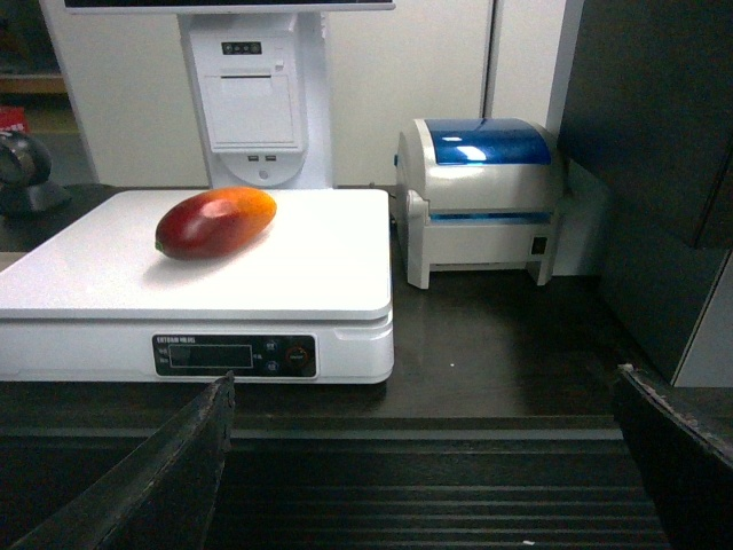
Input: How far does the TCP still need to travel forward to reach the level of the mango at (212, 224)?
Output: Close to 29 centimeters.
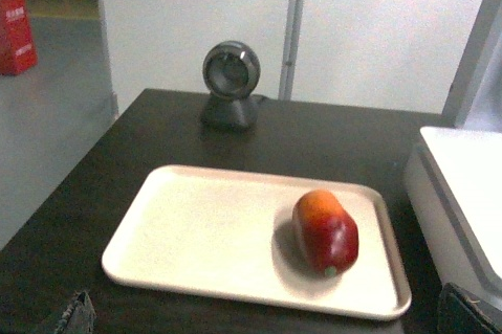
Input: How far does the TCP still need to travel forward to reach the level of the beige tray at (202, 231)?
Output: Close to 33 centimeters.
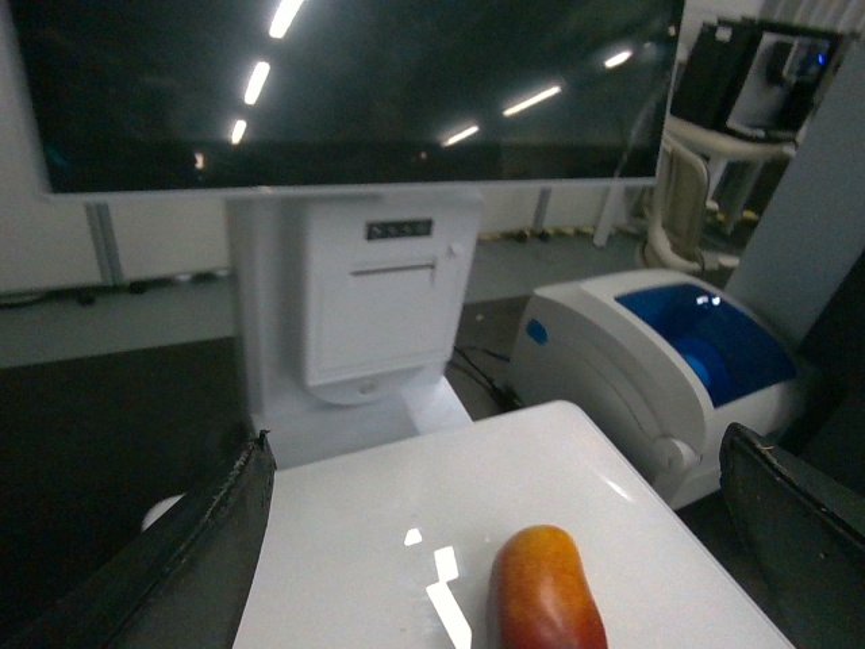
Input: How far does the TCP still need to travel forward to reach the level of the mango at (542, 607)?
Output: Close to 10 centimeters.
